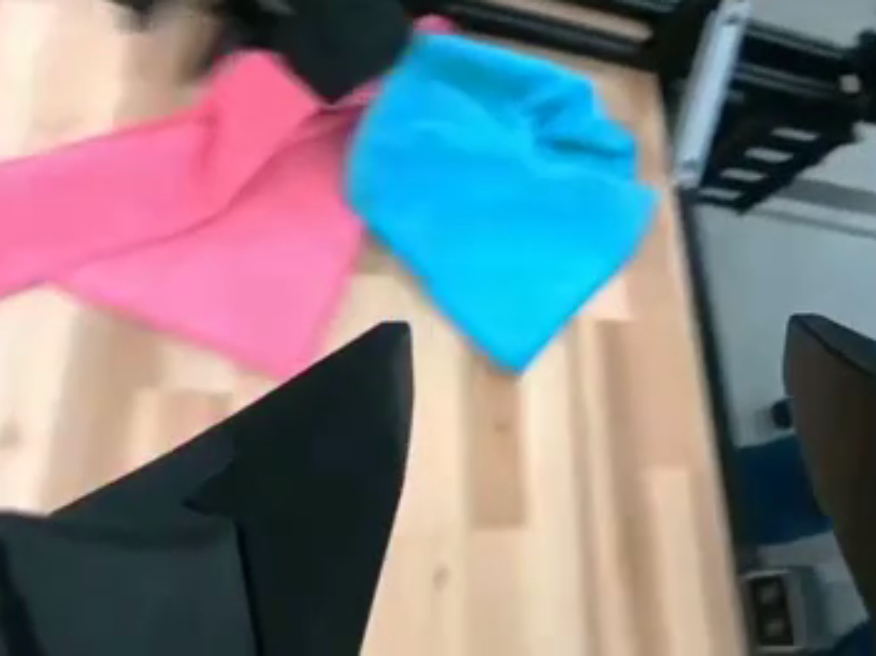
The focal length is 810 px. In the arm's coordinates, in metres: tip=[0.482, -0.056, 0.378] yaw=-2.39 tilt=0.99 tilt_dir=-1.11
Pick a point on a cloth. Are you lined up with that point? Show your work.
Cloth: at (494, 189)
Going straight down, the gripper lands at: (242, 632)
Offset right in the picture ≈ 0.109 m
Offset up in the picture ≈ 0.266 m
Picture right, in the arm's axes = (cos(yaw), sin(yaw)) = (cos(-2.39), sin(-2.39)) = (-0.731, -0.683)
Picture up, in the arm's axes = (-sin(yaw), cos(yaw)) = (0.683, -0.731)
Move = offset right · picture right + offset up · picture up = 0.109 · (-0.731, -0.683) + 0.266 · (0.683, -0.731) = (0.102, -0.269) m
Target = tip + move = (0.482, -0.056) + (0.102, -0.269) = (0.584, -0.325) m
Length of the move = √(0.102² + (-0.269)²) = 0.288 m
Lined up (within 0.02 m)? 0.288 ≥ 0.02, so no
